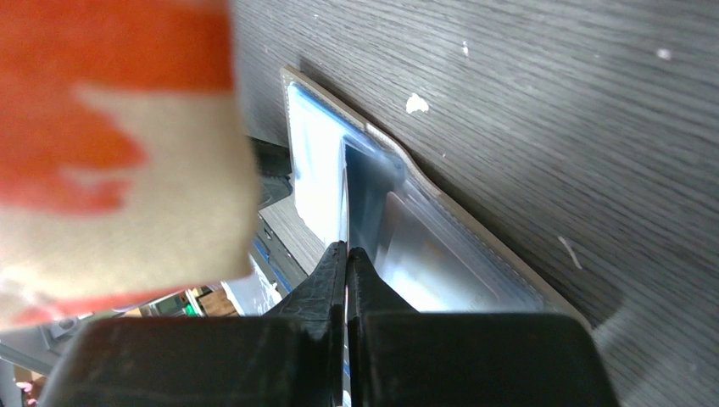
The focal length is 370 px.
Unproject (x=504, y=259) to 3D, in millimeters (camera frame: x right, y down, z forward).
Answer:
(45, 15, 111)

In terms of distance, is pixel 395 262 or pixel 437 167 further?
pixel 395 262

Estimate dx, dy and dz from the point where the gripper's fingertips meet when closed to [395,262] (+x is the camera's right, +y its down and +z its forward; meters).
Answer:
(0.021, 0.006, 0.016)

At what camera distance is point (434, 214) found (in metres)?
0.130

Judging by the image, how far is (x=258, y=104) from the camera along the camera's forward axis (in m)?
0.245

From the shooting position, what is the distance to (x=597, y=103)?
0.078 metres

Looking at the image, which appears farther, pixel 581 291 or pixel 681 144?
pixel 581 291

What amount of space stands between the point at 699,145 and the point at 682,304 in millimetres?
36

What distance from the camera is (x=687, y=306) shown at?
7.9cm

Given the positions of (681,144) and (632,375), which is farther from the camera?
(632,375)

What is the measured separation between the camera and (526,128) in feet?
0.306

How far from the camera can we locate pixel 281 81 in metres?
0.197

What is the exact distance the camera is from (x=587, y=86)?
0.078 metres

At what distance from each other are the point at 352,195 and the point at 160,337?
0.141 metres

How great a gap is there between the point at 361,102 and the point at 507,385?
0.131 m

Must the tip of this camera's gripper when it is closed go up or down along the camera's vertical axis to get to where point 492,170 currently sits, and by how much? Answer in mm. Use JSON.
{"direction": "up", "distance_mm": 29}

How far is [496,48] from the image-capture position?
0.301ft

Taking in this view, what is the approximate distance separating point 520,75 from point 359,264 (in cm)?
7.0

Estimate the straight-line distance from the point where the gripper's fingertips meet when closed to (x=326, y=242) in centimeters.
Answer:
7.8

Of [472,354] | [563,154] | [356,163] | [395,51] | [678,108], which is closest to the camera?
[472,354]

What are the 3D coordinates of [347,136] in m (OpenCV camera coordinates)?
(-0.003, -0.030, 0.154)

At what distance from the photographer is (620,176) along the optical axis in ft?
0.261

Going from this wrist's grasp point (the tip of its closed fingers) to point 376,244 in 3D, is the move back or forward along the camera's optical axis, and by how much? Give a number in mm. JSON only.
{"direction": "forward", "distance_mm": 23}

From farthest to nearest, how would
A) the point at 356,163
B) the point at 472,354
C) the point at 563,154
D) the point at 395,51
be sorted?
the point at 356,163
the point at 395,51
the point at 563,154
the point at 472,354

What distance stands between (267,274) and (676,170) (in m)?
0.386

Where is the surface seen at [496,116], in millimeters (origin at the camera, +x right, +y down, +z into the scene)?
(38, -25, 99)
